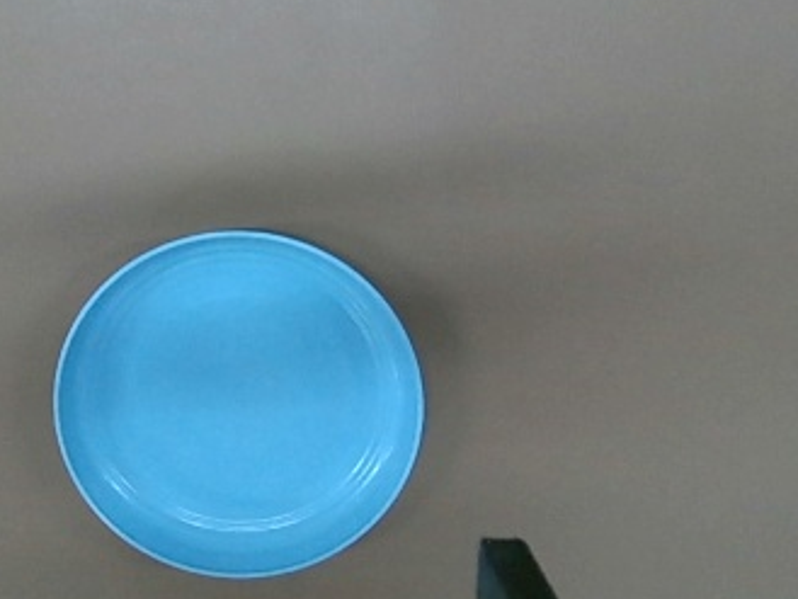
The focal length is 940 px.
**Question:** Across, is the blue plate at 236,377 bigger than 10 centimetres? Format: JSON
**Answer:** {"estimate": true}

